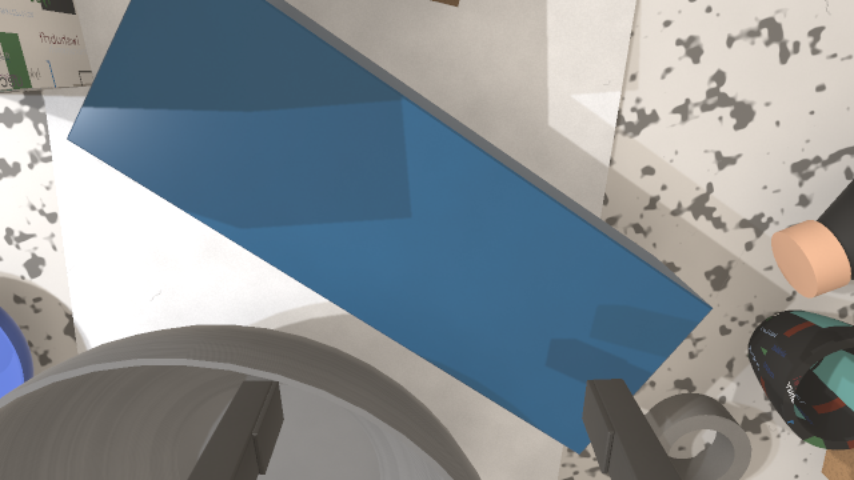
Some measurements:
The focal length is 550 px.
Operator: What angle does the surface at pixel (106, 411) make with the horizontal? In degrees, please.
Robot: 40
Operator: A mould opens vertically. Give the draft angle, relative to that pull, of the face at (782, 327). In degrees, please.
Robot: 12
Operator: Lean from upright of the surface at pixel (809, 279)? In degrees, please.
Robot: 1
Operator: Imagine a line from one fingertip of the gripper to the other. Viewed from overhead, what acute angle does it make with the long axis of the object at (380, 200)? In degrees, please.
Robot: 34
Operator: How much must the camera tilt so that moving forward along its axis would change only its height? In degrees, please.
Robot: 17
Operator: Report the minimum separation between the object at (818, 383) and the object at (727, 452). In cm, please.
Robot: 1.9
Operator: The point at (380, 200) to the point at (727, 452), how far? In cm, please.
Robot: 22.1
